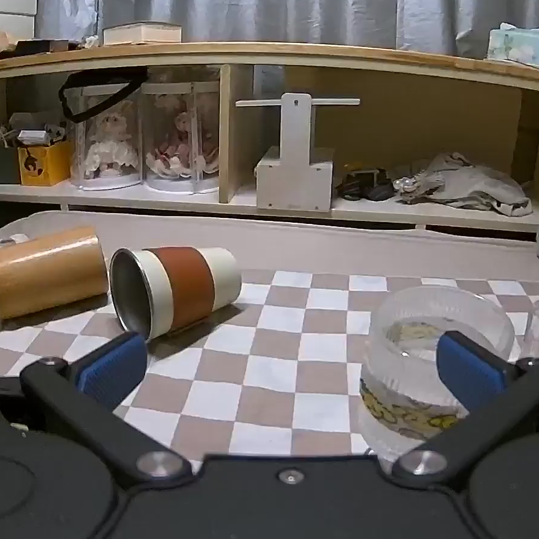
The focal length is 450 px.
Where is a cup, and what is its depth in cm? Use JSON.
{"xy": [163, 290], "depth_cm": 35.7}
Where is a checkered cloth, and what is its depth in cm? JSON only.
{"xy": [263, 378], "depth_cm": 34.5}
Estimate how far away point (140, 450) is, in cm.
5.7
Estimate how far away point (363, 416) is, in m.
0.22
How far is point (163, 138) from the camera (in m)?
0.89
